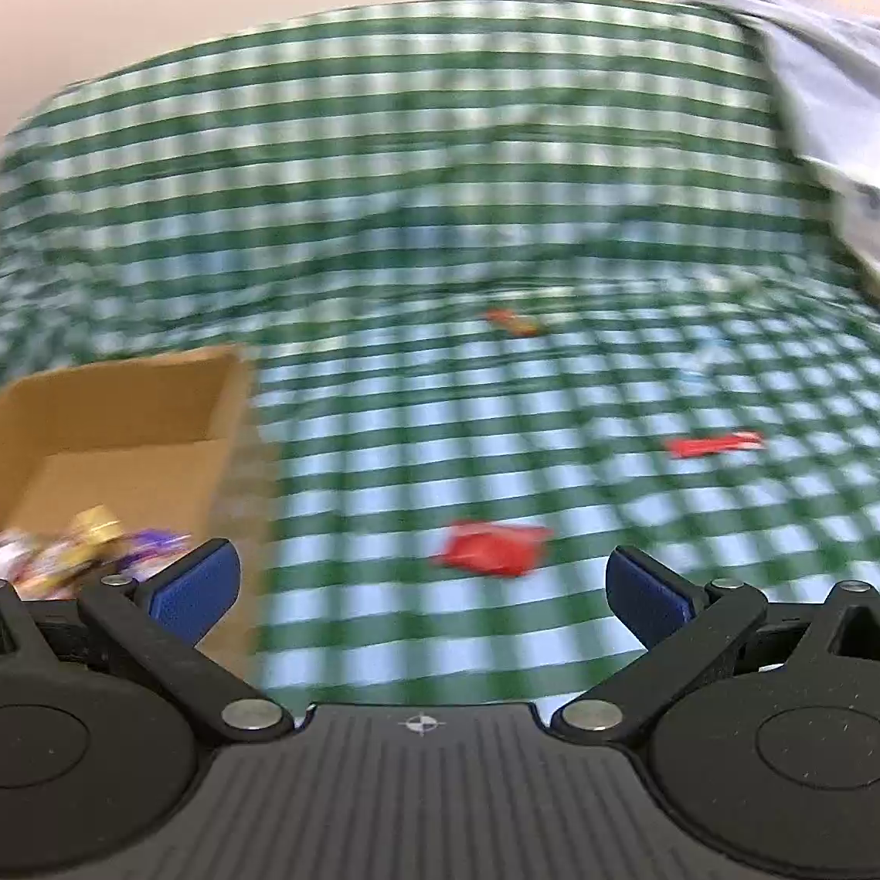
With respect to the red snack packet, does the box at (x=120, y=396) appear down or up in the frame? up
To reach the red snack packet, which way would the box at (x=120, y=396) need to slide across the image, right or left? right
